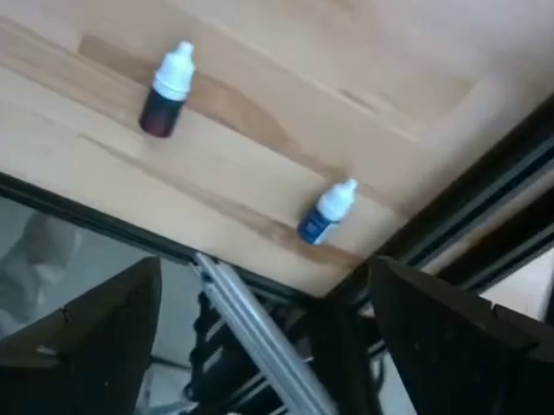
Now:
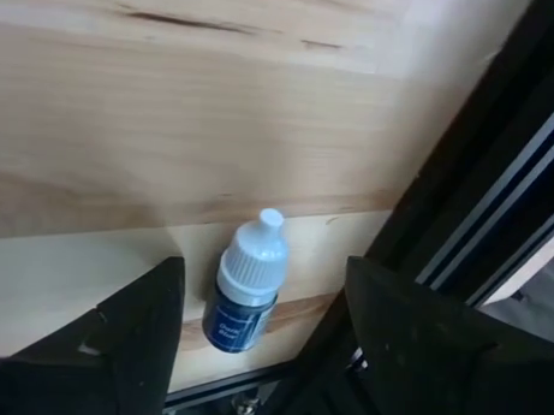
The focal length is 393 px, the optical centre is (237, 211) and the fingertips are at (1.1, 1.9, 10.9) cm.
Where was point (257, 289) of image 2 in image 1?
[336, 210]
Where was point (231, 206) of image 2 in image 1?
[337, 173]
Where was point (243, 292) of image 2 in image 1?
[327, 209]
